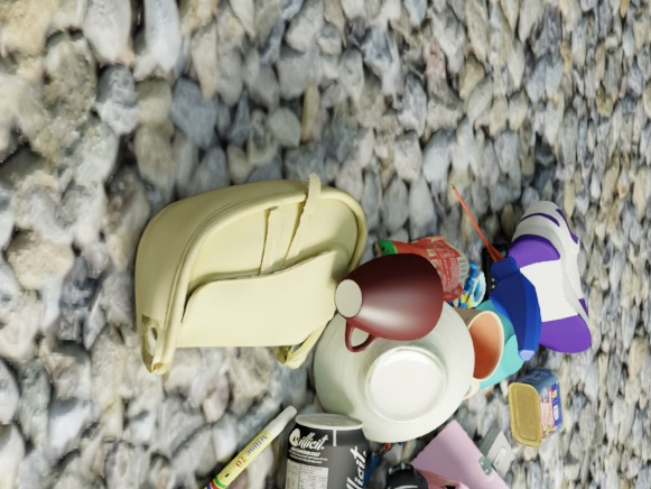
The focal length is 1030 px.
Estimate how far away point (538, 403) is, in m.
1.392
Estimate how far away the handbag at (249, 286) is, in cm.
94.4
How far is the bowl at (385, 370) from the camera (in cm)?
107.9
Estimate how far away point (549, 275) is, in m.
1.346
